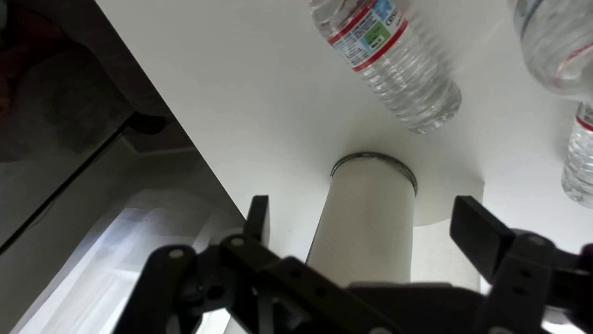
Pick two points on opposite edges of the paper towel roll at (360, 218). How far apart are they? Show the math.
Real size ≈ 12.0 cm
Edges: (320, 215), (413, 223)
Size in pixels = √((413 − 320)² + (223 − 215)²) = 93 px
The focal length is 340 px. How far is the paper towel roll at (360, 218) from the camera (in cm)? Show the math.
Depth = focal length × real size / size in pixels = 340 × 12.0 / 93 = 43.9 cm
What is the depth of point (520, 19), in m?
0.201
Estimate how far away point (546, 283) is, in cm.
8.8
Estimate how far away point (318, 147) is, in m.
0.496
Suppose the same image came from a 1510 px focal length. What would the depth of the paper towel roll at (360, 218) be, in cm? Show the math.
Depth = focal length × real size / size in pixels = 1510 × 12.0 / 93 = 194.8 cm
